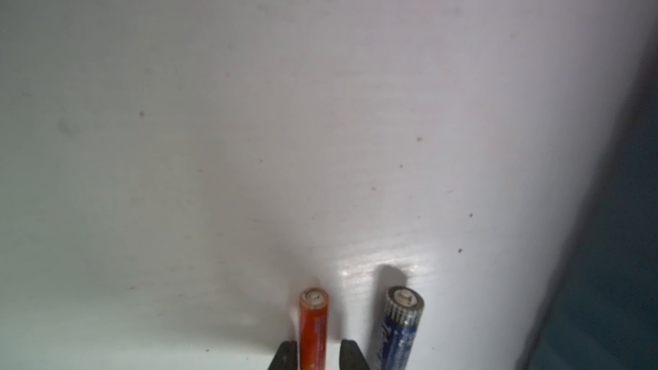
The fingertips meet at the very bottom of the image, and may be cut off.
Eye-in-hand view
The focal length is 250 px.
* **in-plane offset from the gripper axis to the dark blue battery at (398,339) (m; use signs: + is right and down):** +0.027, -0.011
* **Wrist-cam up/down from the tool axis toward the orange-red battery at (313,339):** up
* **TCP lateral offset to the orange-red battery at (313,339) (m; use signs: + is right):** -0.003
